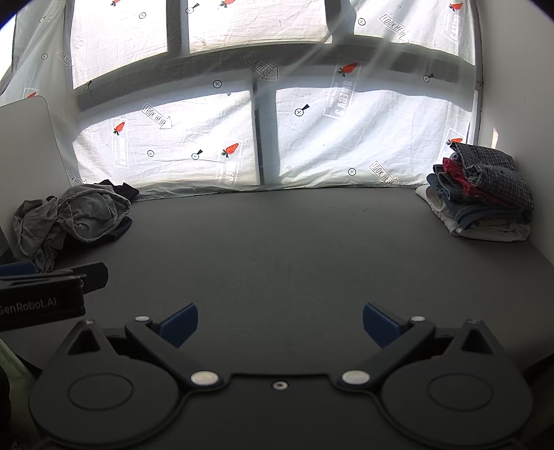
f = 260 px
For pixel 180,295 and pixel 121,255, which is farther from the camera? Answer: Pixel 121,255
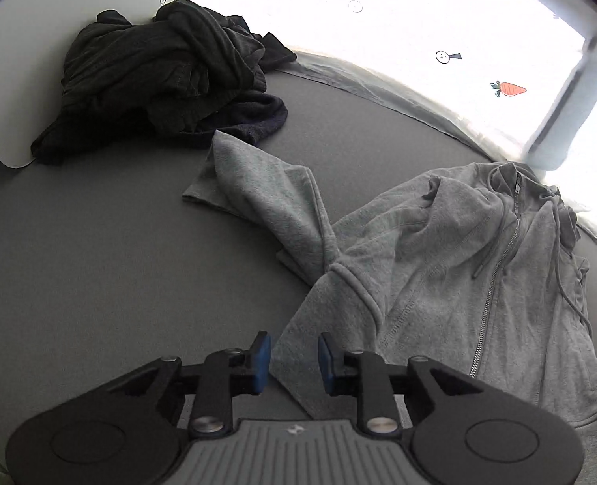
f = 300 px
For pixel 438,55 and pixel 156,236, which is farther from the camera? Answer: Pixel 438,55
